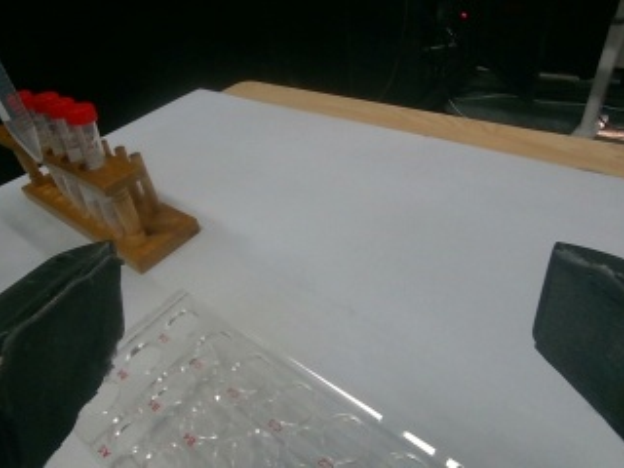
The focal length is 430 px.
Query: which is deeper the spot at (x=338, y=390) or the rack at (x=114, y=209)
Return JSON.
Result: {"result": "rack at (x=114, y=209)"}
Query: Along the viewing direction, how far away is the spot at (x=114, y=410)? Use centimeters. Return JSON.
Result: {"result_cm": 24.9}
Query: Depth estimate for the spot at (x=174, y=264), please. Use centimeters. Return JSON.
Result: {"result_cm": 34.9}
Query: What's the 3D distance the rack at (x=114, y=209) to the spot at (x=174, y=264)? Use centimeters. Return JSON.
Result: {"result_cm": 6.6}
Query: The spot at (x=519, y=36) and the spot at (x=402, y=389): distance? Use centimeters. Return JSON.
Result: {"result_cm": 175.6}
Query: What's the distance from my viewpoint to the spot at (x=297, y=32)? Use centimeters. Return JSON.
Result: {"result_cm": 169.8}
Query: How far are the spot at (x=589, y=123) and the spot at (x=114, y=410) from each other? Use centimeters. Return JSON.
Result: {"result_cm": 175.7}
